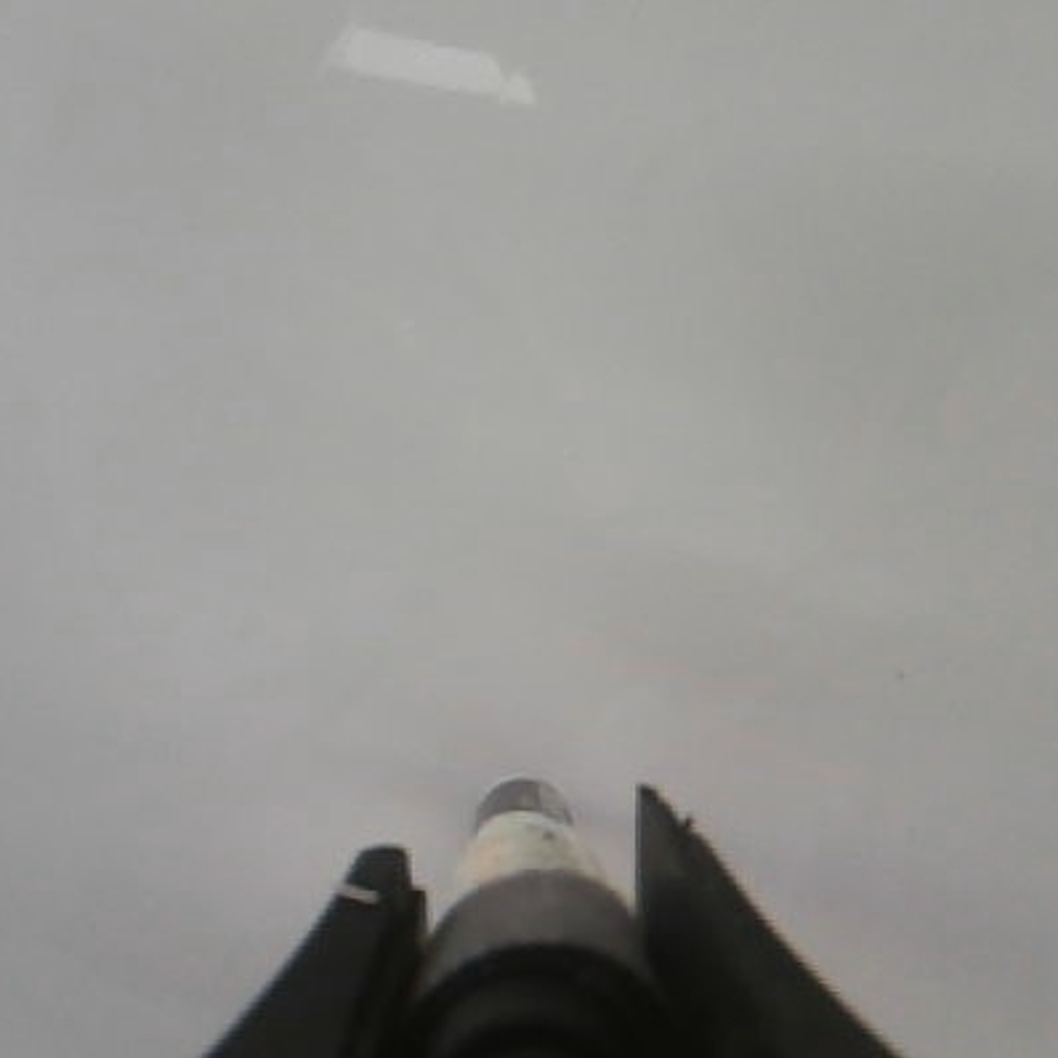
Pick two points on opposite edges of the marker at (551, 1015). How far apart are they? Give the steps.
Actual size: about 1.7 cm
Endpoints: (410, 1015), (665, 1015)
Apparent size = 665 - 410 = 255 px
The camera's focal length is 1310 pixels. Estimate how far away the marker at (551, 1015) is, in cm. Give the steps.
Depth = focal length * actual size / apparent size = 1310 * 1.7 / 255 = 8.7 cm
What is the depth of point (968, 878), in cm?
20.0
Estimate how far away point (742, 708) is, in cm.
20.8
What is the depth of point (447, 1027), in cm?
8.5
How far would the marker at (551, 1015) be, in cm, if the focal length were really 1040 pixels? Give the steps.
Depth = focal length * actual size / apparent size = 1040 * 1.7 / 255 = 6.9 cm
